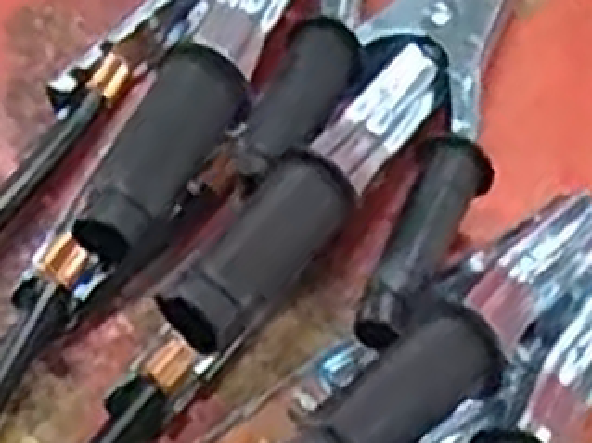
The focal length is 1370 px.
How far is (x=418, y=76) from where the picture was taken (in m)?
0.397

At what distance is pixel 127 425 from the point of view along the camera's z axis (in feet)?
1.162

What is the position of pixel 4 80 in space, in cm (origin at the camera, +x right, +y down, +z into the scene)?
(-8.8, -4.3, 40.7)

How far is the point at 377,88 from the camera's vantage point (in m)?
0.383

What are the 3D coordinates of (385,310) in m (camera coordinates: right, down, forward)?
(0.022, 0.022, 0.352)

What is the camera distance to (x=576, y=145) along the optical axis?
41.9 centimetres

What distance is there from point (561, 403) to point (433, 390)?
4.1 cm

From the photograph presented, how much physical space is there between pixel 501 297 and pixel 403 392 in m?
0.055

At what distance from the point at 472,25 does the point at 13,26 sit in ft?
0.455

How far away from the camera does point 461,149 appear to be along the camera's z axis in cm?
37.4

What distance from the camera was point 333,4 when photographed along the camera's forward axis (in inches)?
15.26

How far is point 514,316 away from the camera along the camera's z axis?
353mm

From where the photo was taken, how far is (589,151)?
42.0cm

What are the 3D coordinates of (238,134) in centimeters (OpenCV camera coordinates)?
(-1.5, -2.3, 36.0)

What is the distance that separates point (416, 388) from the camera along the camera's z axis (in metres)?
0.310
